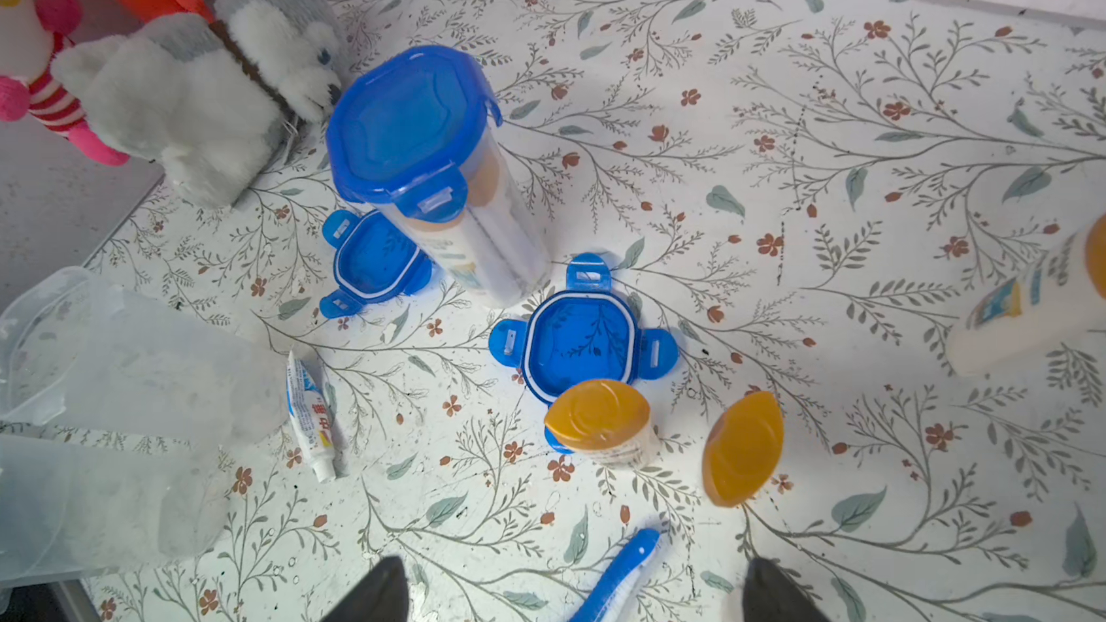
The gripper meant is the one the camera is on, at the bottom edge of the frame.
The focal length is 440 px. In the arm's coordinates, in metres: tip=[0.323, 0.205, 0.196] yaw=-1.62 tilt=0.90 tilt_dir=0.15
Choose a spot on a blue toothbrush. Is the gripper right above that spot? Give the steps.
Blue toothbrush: pixel (599, 611)
Spot straight below the gripper: (649, 558)
Error right in the image: about -0.030 m
Error up in the image: about -0.025 m
Image right, in the arm's axes = (cos(yaw), sin(yaw)) = (cos(-1.62), sin(-1.62)) = (-0.049, -0.999)
Image up, in the arm's axes = (-sin(yaw), cos(yaw)) = (0.999, -0.049)
Move = error right * image right + error up * image up = -0.030 * (-0.049, -0.999) + (-0.025) * (0.999, -0.049) = (-0.024, 0.031) m
Goal = tip + move = (0.323, 0.205) + (-0.024, 0.031) = (0.299, 0.236) m
Distance to move = sqrt((-0.024)^2 + 0.031^2) = 0.039 m
Lined up (within 0.02 m)? 0.039 >= 0.02, so no
